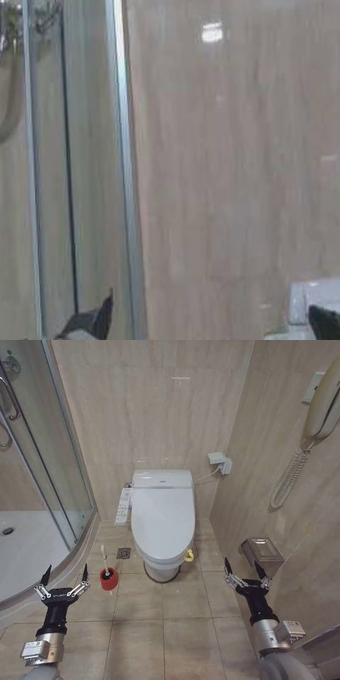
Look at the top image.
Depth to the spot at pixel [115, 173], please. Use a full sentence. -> The spot at pixel [115, 173] lies at roughly 1068 millimeters from the camera.
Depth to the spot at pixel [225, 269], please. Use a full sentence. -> The spot at pixel [225, 269] lies at roughly 1028 millimeters from the camera.
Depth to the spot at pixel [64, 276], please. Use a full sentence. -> The spot at pixel [64, 276] lies at roughly 732 millimeters from the camera.
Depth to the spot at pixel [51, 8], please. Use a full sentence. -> The spot at pixel [51, 8] lies at roughly 737 millimeters from the camera.
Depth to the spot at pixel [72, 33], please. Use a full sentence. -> The spot at pixel [72, 33] lies at roughly 828 millimeters from the camera.
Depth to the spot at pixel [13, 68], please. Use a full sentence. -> The spot at pixel [13, 68] lies at roughly 1215 millimeters from the camera.
